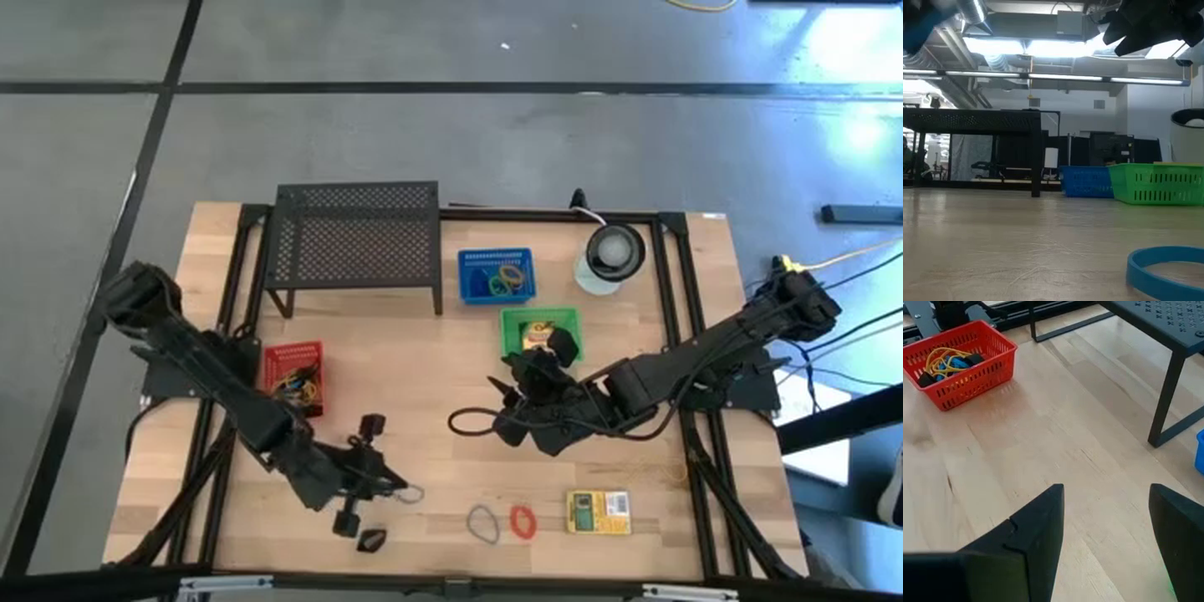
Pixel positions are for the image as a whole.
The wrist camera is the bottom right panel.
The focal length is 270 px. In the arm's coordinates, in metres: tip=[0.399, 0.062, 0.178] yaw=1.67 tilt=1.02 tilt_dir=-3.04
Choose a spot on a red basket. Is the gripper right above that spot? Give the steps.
Red basket: pixel (952, 361)
Going straight down, the gripper lands at: (1096, 592)
Error right in the picture: about -0.214 m
Error up in the picture: about 0.309 m
Picture right, in the arm's axes = (cos(yaw), sin(yaw)) = (cos(1.67), sin(1.67)) = (-0.099, 0.995)
Picture up, in the arm's axes = (-sin(yaw), cos(yaw)) = (-0.995, -0.099)
Move = error right * picture right + error up * picture up = -0.214 * (-0.099, 0.995) + 0.309 * (-0.995, -0.099) = (-0.286, -0.244) m
Target = tip + move = (0.399, 0.062) + (-0.286, -0.244) = (0.113, -0.182) m
Length of the move = sqrt((-0.286)^2 + (-0.244)^2) = 0.376 m
Lined up (within 0.02 m)? 0.376 >= 0.02, so no
